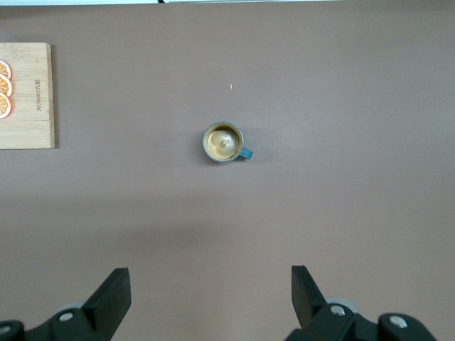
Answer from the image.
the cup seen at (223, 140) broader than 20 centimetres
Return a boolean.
False

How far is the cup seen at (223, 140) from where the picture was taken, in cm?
62.5 centimetres

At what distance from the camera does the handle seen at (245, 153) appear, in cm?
61.6 centimetres

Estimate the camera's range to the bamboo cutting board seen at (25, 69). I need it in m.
0.614 metres

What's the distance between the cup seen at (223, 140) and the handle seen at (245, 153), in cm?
5.8 centimetres

